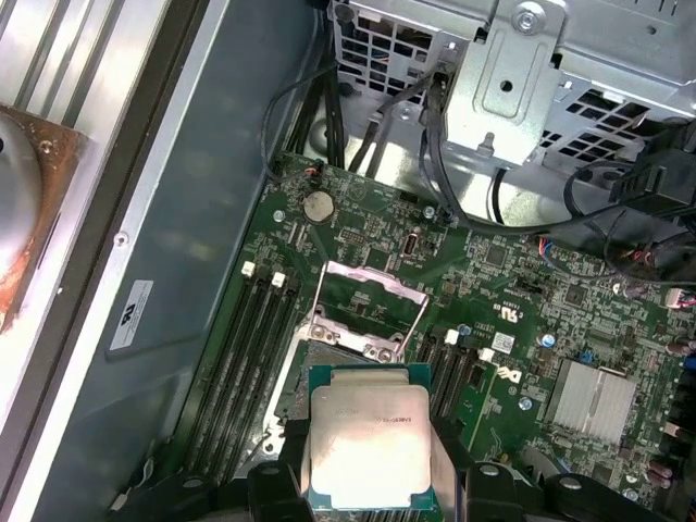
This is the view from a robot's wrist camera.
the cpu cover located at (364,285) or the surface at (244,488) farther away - The cpu cover located at (364,285).
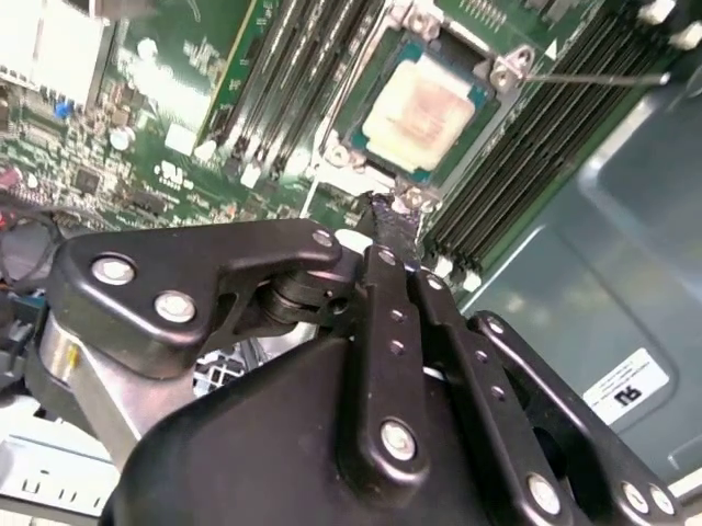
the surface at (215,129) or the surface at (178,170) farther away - The surface at (178,170).
